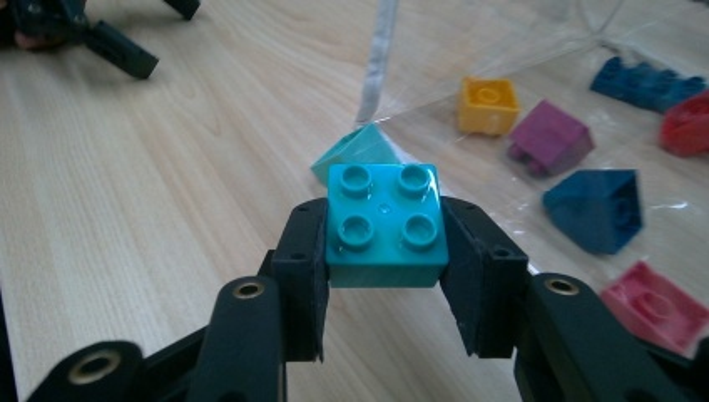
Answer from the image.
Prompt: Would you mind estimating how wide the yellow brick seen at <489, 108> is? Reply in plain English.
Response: 3.5 centimeters

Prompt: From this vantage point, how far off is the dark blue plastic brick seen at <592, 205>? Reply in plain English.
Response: Approximately 18.0 centimeters.

